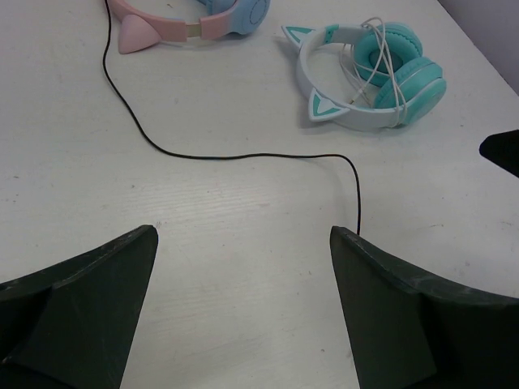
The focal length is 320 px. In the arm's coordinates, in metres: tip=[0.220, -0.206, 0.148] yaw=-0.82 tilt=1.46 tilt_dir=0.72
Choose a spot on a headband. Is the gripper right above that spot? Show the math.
Headband: pixel (195, 26)
Going straight down, the gripper lands at: (199, 303)
Gap right in the picture ≈ -0.043 m
Gap up in the picture ≈ 0.311 m
Picture right, in the arm's axes = (cos(yaw), sin(yaw)) = (cos(-0.82), sin(-0.82)) = (0.682, -0.731)
Picture up, in the arm's axes = (-sin(yaw), cos(yaw)) = (0.731, 0.682)
Move = gap right · picture right + gap up · picture up = -0.043 · (0.682, -0.731) + 0.311 · (0.731, 0.682) = (0.198, 0.244) m
Goal = tip + move = (0.220, -0.206) + (0.198, 0.244) = (0.418, 0.038) m
Distance to move = √(0.198² + 0.244²) = 0.314 m
Lined up (within 0.02 m)? 0.314 ≥ 0.02, so no
